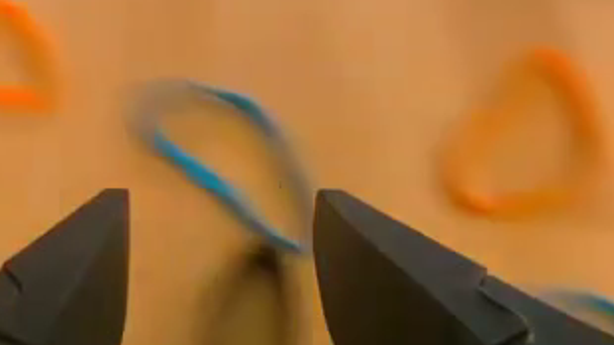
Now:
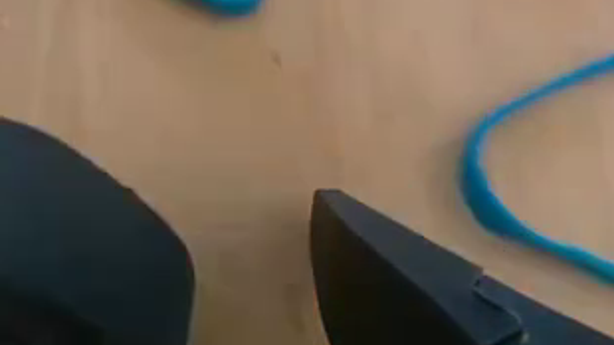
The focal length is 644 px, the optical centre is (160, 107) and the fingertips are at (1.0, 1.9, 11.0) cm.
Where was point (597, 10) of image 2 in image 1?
[535, 265]
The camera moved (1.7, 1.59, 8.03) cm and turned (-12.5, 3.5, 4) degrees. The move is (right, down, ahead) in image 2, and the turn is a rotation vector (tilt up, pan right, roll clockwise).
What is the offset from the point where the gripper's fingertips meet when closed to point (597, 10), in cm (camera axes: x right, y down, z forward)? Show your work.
Match in image 1: (535, 265)
Lens distortion: small
Corrected for the turn = (535, 265) rotated by (12.5, -3.5, -4) degrees = (481, 95)
Parallax in x = 481 - 597 = -116 px
Pixels from centre = 481 - 160 = 321 px
Depth = (focal length * move right - pixels from centre * move ahead) / parallax = (644 * 1.7 - 321 * 8.03) / (-116) = (1094.8 - 2577.63) / (-116) = -1482.83 / (-116) = 12.8 cm
Right of the camera = (x - centre x) * depth / focal length = (597 - 160) * 12.8 / 644 = 8.7 cm
Down from the camera = (y - centre y) * depth / focal length = (10 - 107) * 12.8 / 644 = -1.9 cm
From the fingertips = (right, down, depth) - fingertips = (8.7, -1.9, 12.8) - (1.0, 1.9, 11.0) = (7.7, -3.8, 1.8) cm
Would the fingertips close on that exact spot? no
